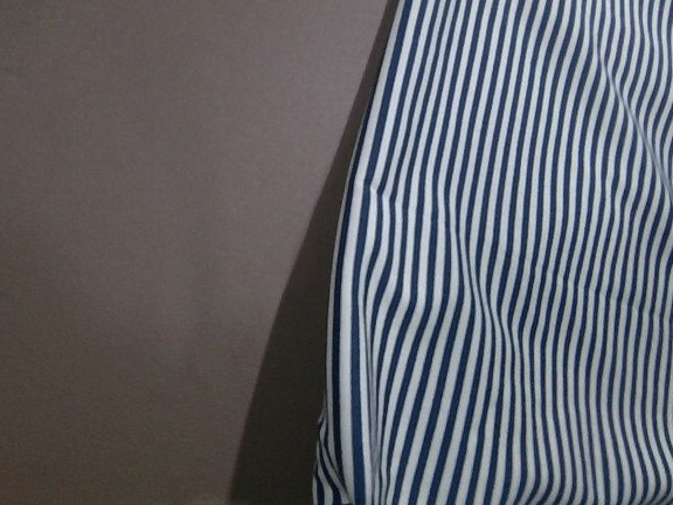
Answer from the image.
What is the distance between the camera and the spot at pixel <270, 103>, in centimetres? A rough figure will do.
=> 19 cm
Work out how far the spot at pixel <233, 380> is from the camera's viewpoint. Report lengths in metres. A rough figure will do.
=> 0.17 m
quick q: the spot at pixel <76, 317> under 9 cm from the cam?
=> no
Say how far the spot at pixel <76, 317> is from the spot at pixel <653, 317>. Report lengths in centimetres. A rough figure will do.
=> 23 cm
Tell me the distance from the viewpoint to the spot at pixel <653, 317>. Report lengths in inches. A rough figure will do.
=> 10 in
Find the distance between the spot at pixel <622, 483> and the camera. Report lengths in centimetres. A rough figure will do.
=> 22 cm
